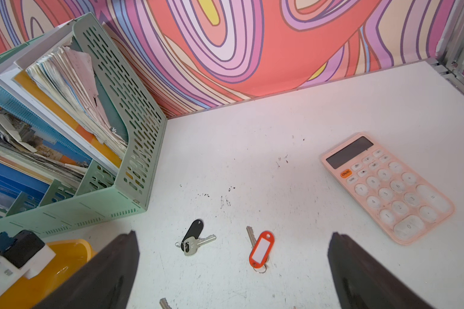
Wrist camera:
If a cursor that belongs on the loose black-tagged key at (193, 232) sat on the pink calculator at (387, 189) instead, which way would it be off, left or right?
right
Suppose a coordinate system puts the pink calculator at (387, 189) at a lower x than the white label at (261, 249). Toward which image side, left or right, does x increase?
left
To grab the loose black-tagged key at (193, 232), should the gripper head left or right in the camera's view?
left
